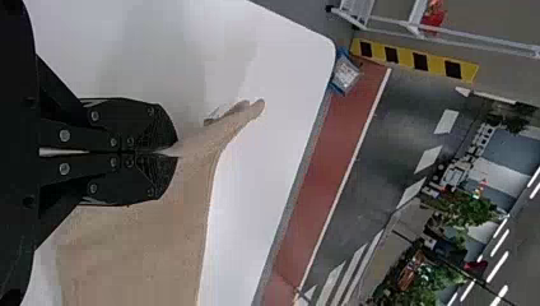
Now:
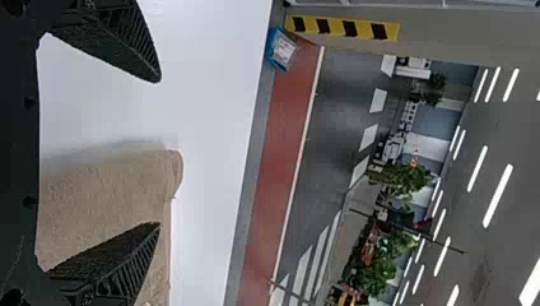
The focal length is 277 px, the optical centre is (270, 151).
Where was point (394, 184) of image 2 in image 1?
[449, 213]
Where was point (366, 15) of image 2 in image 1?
[440, 51]
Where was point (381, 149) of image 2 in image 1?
[441, 173]
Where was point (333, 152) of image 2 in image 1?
[384, 172]
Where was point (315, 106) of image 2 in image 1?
[371, 126]
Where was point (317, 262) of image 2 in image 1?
[348, 278]
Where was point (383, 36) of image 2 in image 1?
[457, 75]
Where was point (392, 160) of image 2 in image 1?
[452, 186]
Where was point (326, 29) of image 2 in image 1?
[394, 59]
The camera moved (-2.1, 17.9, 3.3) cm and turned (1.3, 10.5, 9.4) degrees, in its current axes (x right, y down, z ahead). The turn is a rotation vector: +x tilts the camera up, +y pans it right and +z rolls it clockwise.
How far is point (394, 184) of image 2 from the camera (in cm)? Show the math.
In image 1: (449, 213)
Lens distortion: small
With the camera's turn undone = (449, 213) rotated by (-1.3, -10.5, -9.4) degrees = (392, 190)
Disparity in y = 190 − 184 = 6 px, too small to triangulate
Depth by eye ≈ 793.1 cm
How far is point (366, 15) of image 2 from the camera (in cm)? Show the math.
In image 1: (440, 51)
Lens distortion: small
With the camera's turn undone = (440, 51) rotated by (-1.3, -10.5, -9.4) degrees = (360, 46)
Disparity in y = 46 − 15 = 31 px
Pixels from centre = 46 − 151 = -105 px
Depth = (focal length × move down − pixels from centre × move ahead) / disparity = (277 × 17.9 − (-105) × 3.3) / 31 = (4958.3 − (-346.5)) / 31 = 5304.8 / 31 = 171.1 cm
